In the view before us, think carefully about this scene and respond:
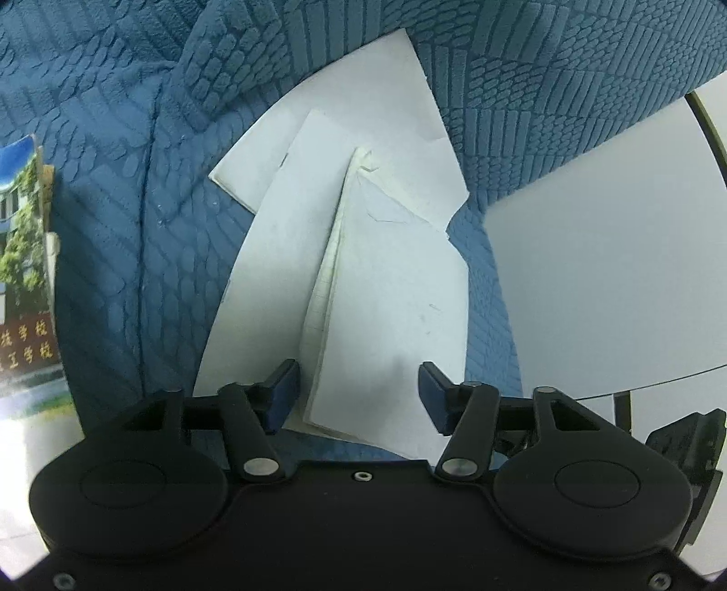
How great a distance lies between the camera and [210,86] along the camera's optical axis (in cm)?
15.0

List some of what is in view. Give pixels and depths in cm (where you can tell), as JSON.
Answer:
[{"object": "white round tabletop", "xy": [605, 273], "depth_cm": 35.0}, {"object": "thin white booklet", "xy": [391, 291]}, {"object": "blue textured blanket", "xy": [136, 205], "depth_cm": 13.9}]

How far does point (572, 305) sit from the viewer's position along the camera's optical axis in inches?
15.07

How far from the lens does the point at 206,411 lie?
8.7 centimetres

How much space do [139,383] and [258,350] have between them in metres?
0.06

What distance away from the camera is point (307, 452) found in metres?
0.17

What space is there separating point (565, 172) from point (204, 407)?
1.530 feet

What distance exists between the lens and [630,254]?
1.058 feet

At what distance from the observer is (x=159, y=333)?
0.14m

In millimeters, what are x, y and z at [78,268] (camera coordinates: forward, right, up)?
(111, -123, 9)

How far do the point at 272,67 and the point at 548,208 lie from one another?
385 mm

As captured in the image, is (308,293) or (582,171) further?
(582,171)

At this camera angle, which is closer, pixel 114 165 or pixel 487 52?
pixel 114 165

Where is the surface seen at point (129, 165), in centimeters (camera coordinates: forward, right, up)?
(13.7, -11.7, 6.4)

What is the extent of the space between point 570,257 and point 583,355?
130 mm

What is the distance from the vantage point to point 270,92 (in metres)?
0.19

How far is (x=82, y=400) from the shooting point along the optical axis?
0.10 metres

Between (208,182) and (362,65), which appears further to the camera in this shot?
(362,65)
